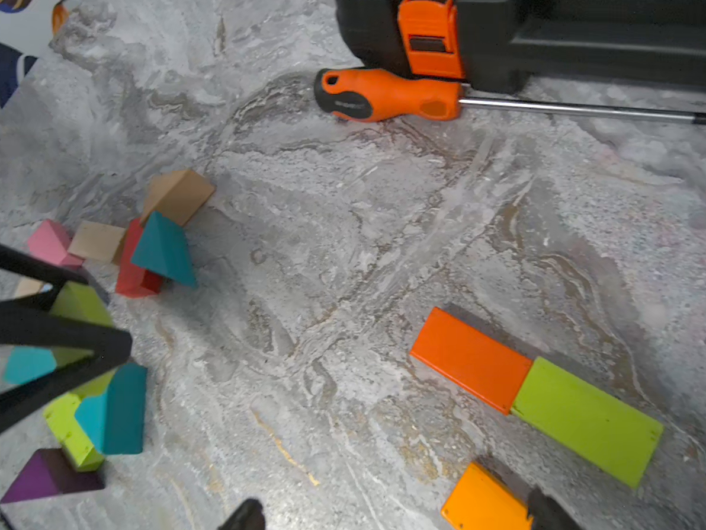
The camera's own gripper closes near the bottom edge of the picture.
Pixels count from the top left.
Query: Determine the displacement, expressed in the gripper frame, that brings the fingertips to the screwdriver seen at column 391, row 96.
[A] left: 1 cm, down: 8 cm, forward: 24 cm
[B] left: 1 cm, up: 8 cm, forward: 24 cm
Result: B
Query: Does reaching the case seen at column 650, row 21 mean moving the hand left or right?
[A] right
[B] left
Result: A
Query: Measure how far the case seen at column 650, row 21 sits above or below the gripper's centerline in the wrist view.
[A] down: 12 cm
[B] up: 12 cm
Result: B
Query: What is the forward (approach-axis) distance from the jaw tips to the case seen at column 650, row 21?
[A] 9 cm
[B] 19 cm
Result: B
